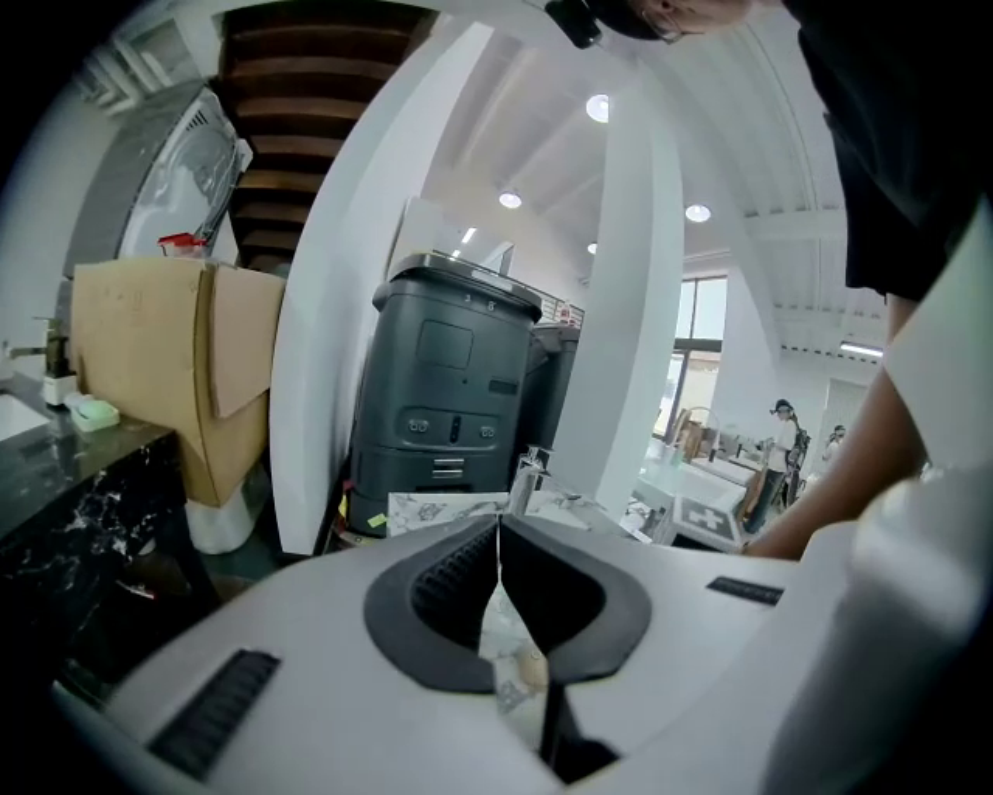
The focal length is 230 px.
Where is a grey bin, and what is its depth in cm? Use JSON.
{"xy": [441, 381], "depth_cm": 67.6}
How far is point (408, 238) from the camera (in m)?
1.43
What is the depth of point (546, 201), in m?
4.07
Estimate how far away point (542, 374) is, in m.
1.13
